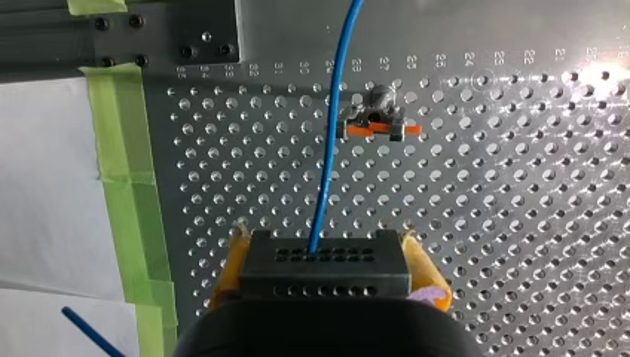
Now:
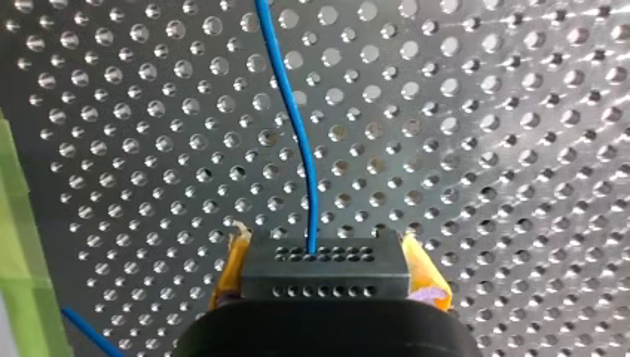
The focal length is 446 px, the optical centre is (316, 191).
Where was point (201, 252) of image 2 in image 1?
out of view
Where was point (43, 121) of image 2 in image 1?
[196, 285]
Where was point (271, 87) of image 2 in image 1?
hidden
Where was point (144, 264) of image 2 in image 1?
out of view
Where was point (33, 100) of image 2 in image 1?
[192, 273]
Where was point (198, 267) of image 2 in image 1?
out of view
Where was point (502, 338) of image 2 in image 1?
out of view
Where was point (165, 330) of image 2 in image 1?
out of view
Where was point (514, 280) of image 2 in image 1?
out of view
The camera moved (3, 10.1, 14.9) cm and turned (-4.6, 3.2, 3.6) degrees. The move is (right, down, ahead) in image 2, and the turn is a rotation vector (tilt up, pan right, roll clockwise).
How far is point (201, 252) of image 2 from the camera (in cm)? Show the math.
Same point in image 1: out of view, so can't triangulate
Depth by eye ~ 28.3 cm
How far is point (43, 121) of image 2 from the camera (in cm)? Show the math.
Same point in image 1: (196, 285)
Lens distortion: small
Without the rotation = (196, 285) rotated by (4.6, -3.2, -3.6) degrees = (176, 257)
Disparity in y = 257 - 121 = 136 px
Pixels from centre = 257 - 191 = 66 px
Depth = (focal length * move down - pixels from centre * move ahead) / disparity = (446 * 10.1 - 66 * 14.9) / 136 = (4504.6 - 983.4) / 136 = 3521.2 / 136 = 25.9 cm
